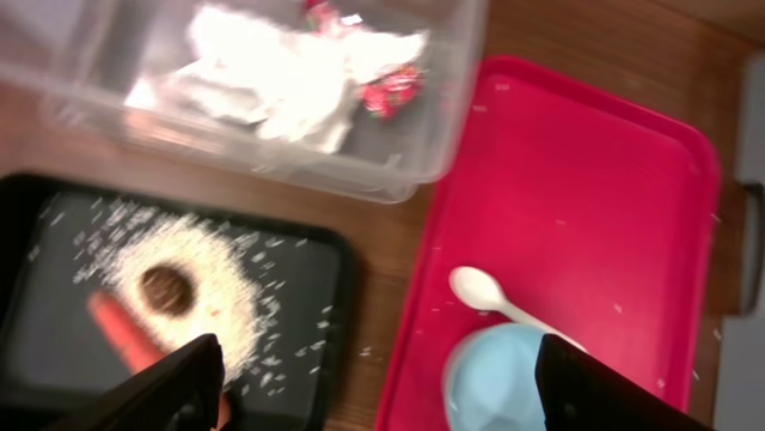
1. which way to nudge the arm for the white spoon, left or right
right
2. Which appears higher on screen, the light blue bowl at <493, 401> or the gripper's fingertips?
the gripper's fingertips
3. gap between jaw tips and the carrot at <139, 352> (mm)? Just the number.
281
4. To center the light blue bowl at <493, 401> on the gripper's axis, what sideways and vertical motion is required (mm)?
right by 101, down by 236
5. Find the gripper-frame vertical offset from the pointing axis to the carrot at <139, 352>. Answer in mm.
down by 151
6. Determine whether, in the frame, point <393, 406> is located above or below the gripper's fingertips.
below
